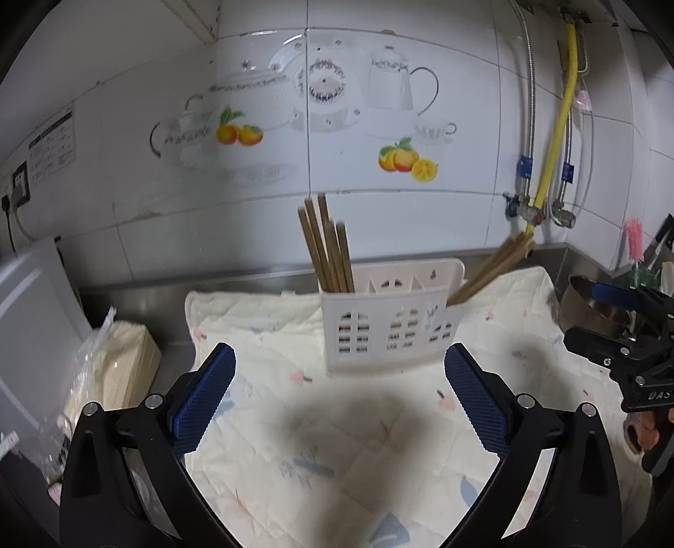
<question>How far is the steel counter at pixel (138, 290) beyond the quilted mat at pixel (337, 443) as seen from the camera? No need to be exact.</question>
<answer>9 centimeters</answer>
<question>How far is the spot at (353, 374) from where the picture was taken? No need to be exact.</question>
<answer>35 centimeters</answer>
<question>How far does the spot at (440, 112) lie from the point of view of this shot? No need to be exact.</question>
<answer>32 centimeters</answer>
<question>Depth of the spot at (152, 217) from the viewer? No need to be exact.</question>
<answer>32 centimeters</answer>
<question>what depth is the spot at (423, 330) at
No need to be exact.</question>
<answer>32 centimeters</answer>
